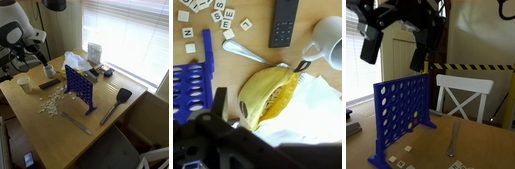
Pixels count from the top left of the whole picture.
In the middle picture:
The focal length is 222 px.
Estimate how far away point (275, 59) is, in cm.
52.4
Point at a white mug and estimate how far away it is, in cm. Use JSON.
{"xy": [326, 33], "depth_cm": 43.0}
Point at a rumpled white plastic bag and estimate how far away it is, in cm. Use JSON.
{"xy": [317, 114], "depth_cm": 66.9}
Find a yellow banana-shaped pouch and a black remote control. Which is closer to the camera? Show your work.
Yellow banana-shaped pouch: at (260, 84), depth ≈ 51.5 cm
Black remote control: at (288, 3), depth ≈ 42.1 cm
Compare the depths: 42.1 < 51.5
Closer to the camera: black remote control
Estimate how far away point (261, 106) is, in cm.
52.9
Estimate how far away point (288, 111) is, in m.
0.631
